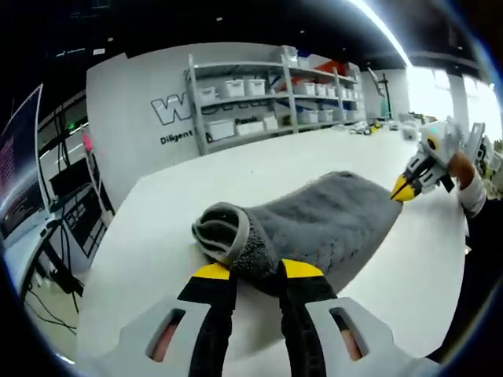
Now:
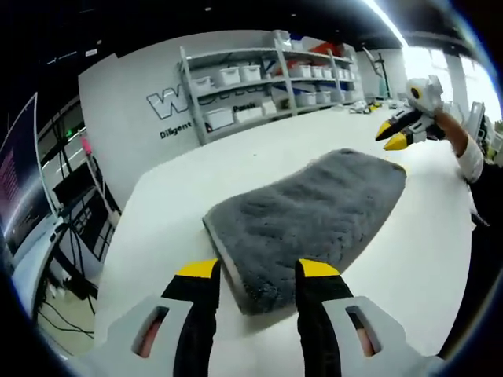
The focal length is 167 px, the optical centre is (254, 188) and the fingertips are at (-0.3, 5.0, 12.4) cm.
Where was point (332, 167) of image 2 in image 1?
[329, 190]
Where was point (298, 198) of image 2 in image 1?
[292, 219]
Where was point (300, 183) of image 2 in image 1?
[295, 205]
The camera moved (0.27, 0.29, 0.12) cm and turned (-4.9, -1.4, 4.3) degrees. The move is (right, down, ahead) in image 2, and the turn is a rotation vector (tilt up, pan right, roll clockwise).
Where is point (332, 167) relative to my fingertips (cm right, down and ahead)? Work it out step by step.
Same point in image 1: (329, 190)
Lens distortion: small
Corrected for the turn = (329, 190) rotated by (4.9, 1.4, -4.3) degrees = (334, 170)
Disparity in y = 170 - 167 = 3 px, too small to triangulate
Depth ≈ 27.1 cm
Right of the camera ≈ 13.7 cm
Down from the camera ≈ -3.6 cm
From the fingertips = (right, down, depth) - fingertips = (13.7, -3.6, 27.1) - (-0.3, 5.0, 12.4) = (14.0, -8.6, 14.7) cm
Between the fingers? no
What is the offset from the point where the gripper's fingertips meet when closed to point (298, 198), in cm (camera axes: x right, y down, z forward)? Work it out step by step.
Same point in image 1: (292, 219)
Lens distortion: small
Corrected for the turn = (292, 219) rotated by (4.9, 1.4, -4.3) degrees = (298, 202)
Disparity in y = 202 - 198 = 4 px, too small to triangulate
Depth ≈ 21.6 cm
Right of the camera ≈ 5.8 cm
Down from the camera ≈ 1.4 cm
From the fingertips = (right, down, depth) - fingertips = (5.8, 1.4, 21.6) - (-0.3, 5.0, 12.4) = (6.1, -3.6, 9.2) cm
Between the fingers? no
